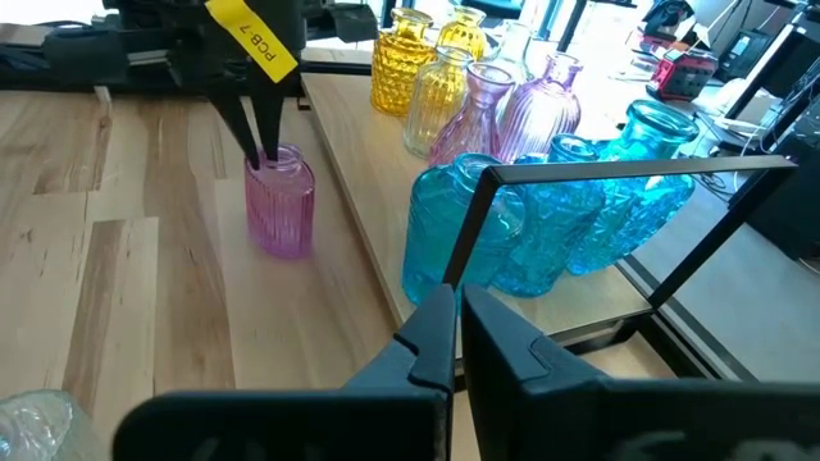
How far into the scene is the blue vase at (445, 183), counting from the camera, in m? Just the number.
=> 0.233
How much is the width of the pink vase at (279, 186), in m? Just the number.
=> 0.051
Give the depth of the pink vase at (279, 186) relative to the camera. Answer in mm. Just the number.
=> 301
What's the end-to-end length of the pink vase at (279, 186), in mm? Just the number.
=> 88
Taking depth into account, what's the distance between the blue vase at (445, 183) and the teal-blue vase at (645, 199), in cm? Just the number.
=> 13.6
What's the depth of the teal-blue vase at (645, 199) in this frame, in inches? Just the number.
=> 10.6
